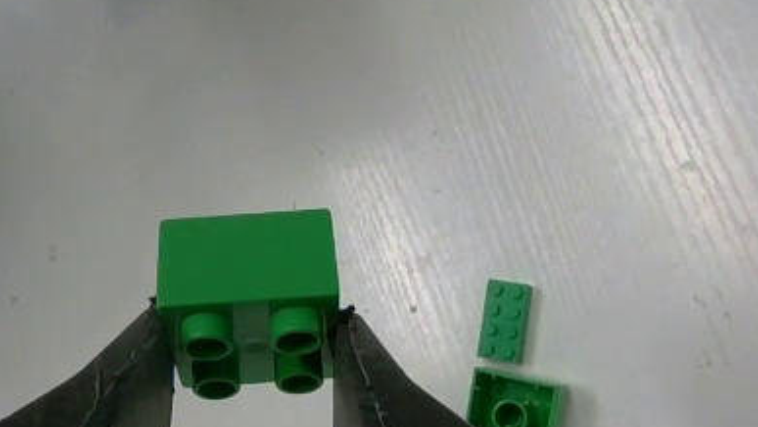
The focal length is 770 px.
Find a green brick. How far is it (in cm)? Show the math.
Location: (245, 281)
Opposite edges: (159, 311), (337, 299)
Apparent size = √((337 - 159)² + (311 - 299)²) = 178 px
Real size ≈ 3.1 cm
Depth = focal length × real size / apparent size = 770 × 3.1 / 178 = 13.4 cm
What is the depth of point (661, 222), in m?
0.289
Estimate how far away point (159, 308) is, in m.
0.133
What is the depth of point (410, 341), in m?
0.333
